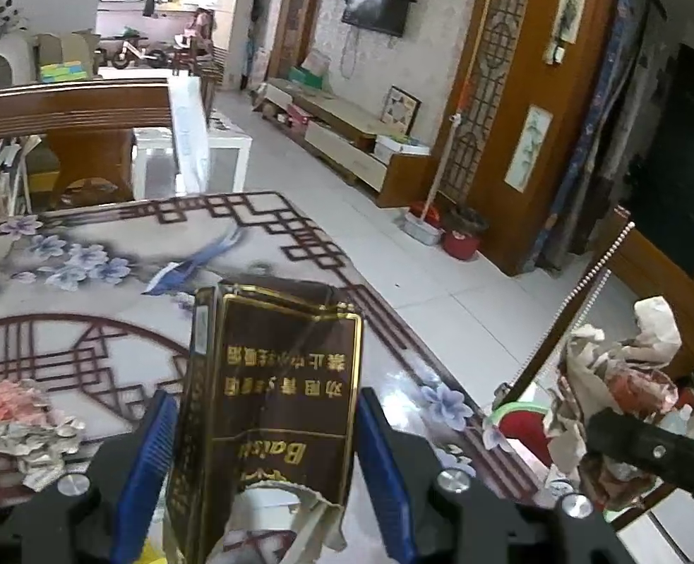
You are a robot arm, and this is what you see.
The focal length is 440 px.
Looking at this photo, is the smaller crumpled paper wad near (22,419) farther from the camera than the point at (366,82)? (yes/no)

No

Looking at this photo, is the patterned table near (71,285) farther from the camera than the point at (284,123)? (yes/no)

No

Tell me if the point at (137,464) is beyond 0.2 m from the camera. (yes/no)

No

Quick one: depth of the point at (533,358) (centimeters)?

73.5 cm

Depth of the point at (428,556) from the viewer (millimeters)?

64 mm

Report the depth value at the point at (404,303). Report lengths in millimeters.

1948 mm

